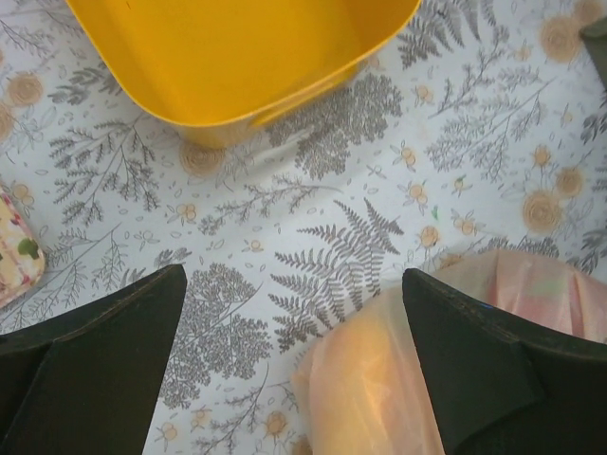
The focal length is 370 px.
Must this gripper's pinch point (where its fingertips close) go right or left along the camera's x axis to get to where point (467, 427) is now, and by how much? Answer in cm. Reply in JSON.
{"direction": "right", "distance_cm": 4.5}

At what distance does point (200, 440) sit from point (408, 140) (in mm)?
329

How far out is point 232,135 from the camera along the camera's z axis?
26.9 cm

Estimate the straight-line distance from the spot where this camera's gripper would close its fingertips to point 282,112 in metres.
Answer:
0.167

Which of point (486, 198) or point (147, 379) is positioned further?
point (486, 198)

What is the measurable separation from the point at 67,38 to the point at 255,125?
0.199 m

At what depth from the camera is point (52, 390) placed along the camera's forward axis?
7.0 cm

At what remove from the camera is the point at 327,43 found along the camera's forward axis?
1.101ft

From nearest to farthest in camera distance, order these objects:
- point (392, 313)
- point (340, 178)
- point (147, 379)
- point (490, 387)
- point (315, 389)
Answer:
point (490, 387) → point (147, 379) → point (315, 389) → point (392, 313) → point (340, 178)

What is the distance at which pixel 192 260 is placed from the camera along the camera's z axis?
327 mm

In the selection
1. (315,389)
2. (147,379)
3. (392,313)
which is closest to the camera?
(147,379)

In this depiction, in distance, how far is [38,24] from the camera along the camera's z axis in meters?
0.319

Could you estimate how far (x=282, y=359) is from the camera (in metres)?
0.333

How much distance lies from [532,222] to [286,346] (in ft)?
0.863

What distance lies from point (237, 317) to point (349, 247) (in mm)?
118

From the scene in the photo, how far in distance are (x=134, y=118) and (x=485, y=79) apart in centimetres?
32.9

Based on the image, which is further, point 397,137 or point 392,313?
point 397,137

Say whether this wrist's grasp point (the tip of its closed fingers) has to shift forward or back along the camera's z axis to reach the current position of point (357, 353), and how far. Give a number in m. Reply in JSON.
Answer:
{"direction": "forward", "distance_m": 0.126}

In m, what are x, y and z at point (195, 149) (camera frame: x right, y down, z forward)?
(-0.089, -0.072, 0.329)

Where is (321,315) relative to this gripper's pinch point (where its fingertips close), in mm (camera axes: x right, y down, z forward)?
(24, 58, 187)

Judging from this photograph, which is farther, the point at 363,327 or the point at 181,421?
the point at 181,421

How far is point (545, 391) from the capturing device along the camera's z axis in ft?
0.212

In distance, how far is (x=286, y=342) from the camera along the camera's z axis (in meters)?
0.333

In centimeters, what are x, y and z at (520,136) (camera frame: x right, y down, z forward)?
(21.7, -9.1, 35.7)

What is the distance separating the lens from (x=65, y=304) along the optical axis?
31.7cm

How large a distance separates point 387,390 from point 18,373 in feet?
0.801

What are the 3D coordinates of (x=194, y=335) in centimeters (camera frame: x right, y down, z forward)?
(-8.9, 9.2, 32.6)
